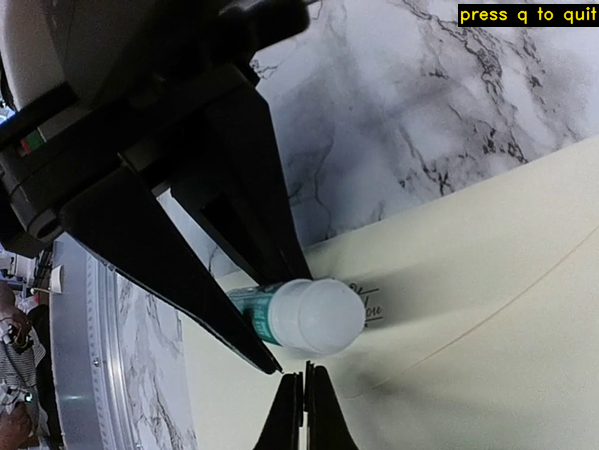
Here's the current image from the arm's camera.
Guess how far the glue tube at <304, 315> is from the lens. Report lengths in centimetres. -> approx. 6.8 cm
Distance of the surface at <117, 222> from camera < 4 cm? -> no
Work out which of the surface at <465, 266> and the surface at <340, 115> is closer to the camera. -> the surface at <465, 266>
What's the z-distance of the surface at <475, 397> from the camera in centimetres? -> approx. 7.6 cm
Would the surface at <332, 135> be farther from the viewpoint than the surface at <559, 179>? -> yes
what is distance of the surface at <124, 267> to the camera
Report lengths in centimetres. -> approx. 6.6 cm
